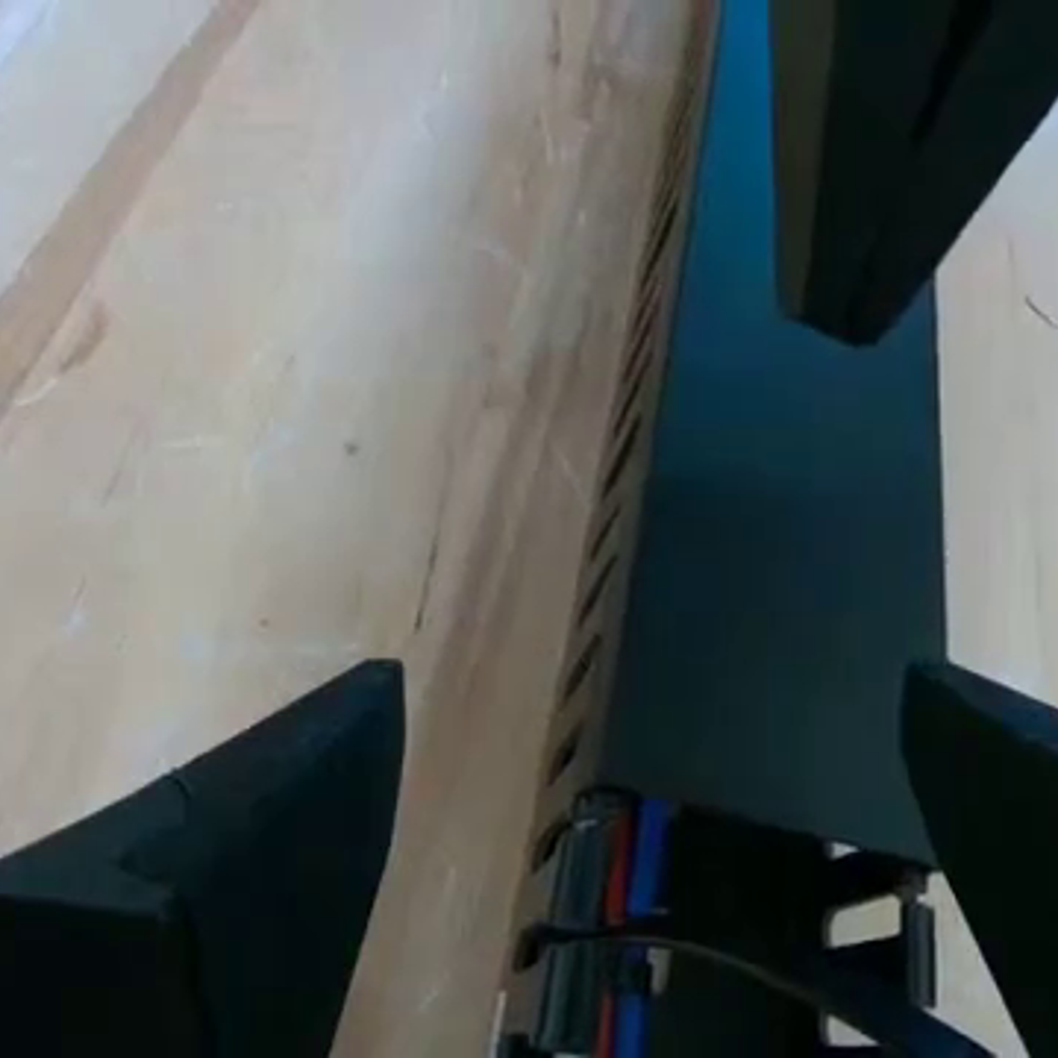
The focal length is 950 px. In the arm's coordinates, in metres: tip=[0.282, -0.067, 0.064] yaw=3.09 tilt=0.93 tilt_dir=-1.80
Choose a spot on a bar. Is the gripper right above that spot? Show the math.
Bar: pixel (783, 589)
Where the gripper would land: (594, 746)
Offset right in the image ≈ 0.031 m
Offset up in the image ≈ 0.027 m
Image right, in the arm's axes = (cos(yaw), sin(yaw)) = (cos(3.09), sin(3.09)) = (-0.999, 0.052)
Image up, in the arm's axes = (-sin(yaw), cos(yaw)) = (-0.052, -0.999)
Move = offset right × image right + offset up × image up = 0.031 × (-0.999, 0.052) + 0.027 × (-0.052, -0.999) = (-0.032, -0.025) m
Goal = tip + move = (0.282, -0.067) + (-0.032, -0.025) = (0.250, -0.092) m
Length of the move = √((-0.032)² + (-0.025)²) = 0.041 m
Lined up (within 0.02 m)? 0.041 ≥ 0.02, so no
